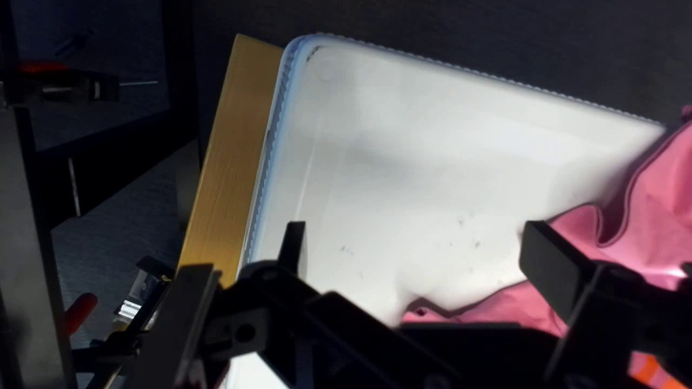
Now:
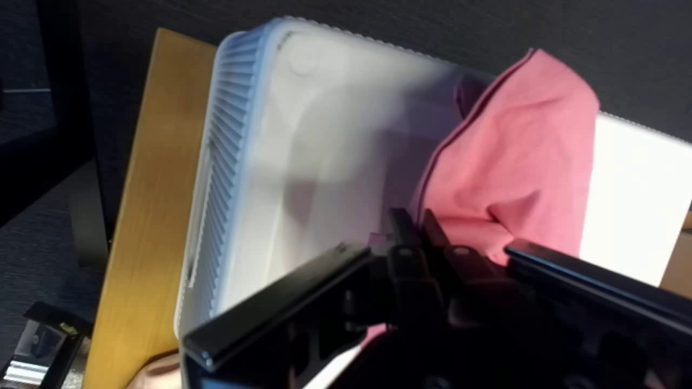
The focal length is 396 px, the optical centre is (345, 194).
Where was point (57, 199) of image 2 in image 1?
[167, 171]
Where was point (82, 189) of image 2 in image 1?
[186, 164]
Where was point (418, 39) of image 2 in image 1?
[508, 32]
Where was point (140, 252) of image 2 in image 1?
[213, 219]
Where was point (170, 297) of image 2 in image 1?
[234, 259]
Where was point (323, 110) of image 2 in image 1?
[344, 111]
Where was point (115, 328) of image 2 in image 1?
hidden
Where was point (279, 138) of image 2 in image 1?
[305, 132]
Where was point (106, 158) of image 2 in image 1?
[206, 139]
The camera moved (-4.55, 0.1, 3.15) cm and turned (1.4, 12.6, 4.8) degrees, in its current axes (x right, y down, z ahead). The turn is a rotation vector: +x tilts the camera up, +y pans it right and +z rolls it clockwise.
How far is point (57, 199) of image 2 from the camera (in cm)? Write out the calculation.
Same point in image 1: (167, 171)
Lens distortion: small
With the camera's turn undone = (167, 171) rotated by (-1.4, -12.6, -4.8) degrees = (48, 199)
Disparity in x = 48 - 57 = -9 px, too small to triangulate
Depth ~ 90.3 cm
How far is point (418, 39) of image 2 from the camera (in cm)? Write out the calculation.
Same point in image 1: (508, 32)
Lens distortion: small
With the camera's turn undone = (508, 32) rotated by (-1.4, -12.6, -4.8) degrees = (400, 44)
Disparity in x = 400 - 418 = -18 px
Pixels from centre = 400 - 345 = 55 px
Depth = (focal length * move right - pixels from centre * move ahead) / disparity = (396 * (-4.55) - 55 * 3.15) / (-18) = (-1801.8 - 173.25) / (-18) = -1975.05 / (-18) = 109.7 cm
